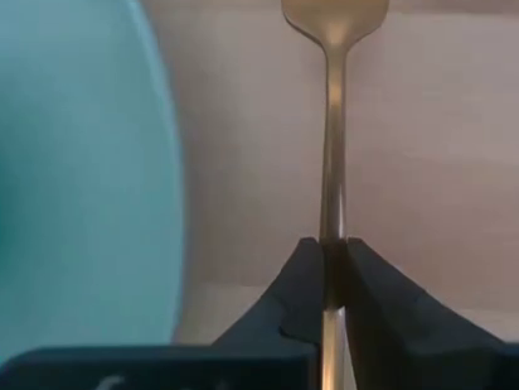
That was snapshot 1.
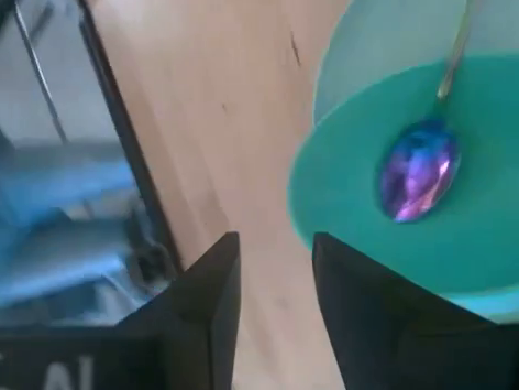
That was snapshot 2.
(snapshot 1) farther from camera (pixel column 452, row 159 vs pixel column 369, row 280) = pixel column 452, row 159
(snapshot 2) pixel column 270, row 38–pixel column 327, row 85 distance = 7.2 centimeters
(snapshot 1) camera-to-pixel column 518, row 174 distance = 11.7 centimeters
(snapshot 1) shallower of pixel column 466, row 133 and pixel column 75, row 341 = pixel column 466, row 133
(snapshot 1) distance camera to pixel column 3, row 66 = 15.3 centimeters
